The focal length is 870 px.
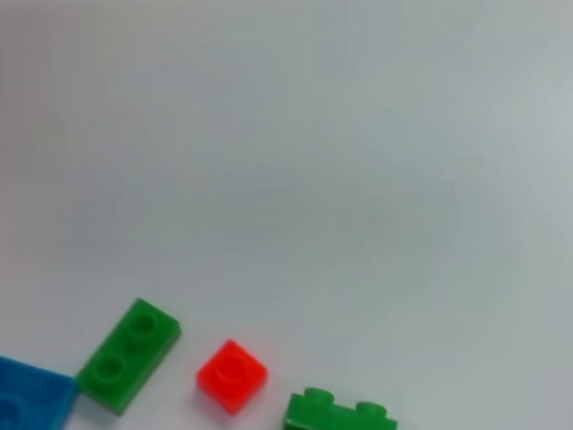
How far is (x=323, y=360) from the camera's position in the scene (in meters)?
0.268

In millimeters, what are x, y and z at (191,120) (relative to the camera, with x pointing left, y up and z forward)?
(33, 33, 311)

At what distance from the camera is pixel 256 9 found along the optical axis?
13.26 inches

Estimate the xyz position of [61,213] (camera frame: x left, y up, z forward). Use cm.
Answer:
(7.4, 0.0, 29.1)

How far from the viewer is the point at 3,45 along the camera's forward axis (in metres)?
0.325

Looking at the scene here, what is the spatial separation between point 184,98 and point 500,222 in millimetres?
119

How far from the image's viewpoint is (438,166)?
0.305 meters

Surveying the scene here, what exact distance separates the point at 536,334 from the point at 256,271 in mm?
92

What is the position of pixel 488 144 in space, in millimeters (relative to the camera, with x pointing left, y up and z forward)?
(-72, 25, 310)

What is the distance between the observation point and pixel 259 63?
0.324 meters

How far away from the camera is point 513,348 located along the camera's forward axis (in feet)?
0.894

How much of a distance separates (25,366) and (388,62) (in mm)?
168

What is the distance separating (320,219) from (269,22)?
8.6 cm

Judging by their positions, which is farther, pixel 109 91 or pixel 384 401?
pixel 109 91

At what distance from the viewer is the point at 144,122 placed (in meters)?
0.310

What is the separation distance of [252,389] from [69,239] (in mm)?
81

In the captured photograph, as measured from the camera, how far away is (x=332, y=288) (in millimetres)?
281

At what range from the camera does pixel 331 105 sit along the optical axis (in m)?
0.316

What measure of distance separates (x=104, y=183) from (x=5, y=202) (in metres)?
0.032

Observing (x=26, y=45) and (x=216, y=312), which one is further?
(x=26, y=45)

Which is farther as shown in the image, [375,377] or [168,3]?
[168,3]
